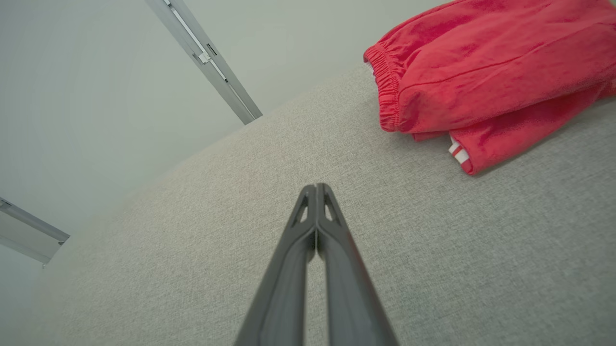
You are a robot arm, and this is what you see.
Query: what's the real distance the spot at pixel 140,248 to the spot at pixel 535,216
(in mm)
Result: 422 mm
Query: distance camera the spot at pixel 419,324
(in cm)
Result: 14 cm
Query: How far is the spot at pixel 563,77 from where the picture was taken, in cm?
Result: 14 cm
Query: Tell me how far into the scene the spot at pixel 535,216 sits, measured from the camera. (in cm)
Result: 14 cm
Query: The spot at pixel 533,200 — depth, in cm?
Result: 15 cm
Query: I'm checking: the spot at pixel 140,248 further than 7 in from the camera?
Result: yes
